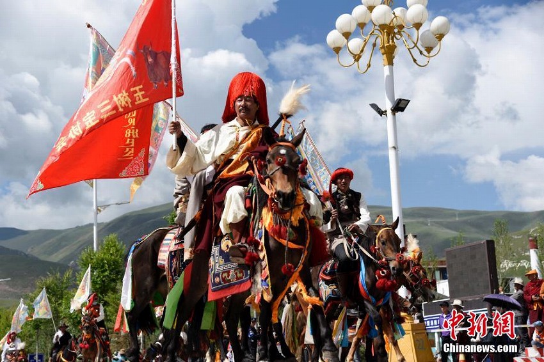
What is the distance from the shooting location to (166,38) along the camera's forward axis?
31.5ft

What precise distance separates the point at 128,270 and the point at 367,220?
4189mm

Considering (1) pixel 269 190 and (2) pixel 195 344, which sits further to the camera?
(2) pixel 195 344

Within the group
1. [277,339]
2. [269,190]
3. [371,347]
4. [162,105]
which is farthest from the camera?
[162,105]

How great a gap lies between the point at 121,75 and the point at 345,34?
986 cm

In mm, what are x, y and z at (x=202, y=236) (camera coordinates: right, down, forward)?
(-927, 739, 8664)

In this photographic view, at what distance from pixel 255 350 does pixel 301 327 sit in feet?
10.6

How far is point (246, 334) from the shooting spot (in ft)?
28.6

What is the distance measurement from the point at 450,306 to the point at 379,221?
824cm

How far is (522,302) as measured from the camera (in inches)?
572

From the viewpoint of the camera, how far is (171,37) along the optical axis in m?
9.68

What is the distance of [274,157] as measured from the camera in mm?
7379

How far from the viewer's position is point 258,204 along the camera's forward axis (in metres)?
7.64

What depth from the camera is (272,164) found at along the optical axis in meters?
7.37

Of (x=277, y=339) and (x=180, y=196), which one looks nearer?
(x=277, y=339)

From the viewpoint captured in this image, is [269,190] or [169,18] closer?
[269,190]

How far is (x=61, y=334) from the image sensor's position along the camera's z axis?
73.8ft

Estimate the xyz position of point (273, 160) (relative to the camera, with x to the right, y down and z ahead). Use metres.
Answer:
(0.02, -0.24, 7.38)

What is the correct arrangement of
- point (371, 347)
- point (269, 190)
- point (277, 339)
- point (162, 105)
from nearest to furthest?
1. point (269, 190)
2. point (277, 339)
3. point (371, 347)
4. point (162, 105)

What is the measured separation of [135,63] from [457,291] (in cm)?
1515

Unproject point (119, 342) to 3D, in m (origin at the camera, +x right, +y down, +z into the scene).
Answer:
(-7.69, 8.14, 32.69)

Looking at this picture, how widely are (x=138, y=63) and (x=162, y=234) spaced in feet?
9.99

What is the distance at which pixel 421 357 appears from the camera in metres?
12.3
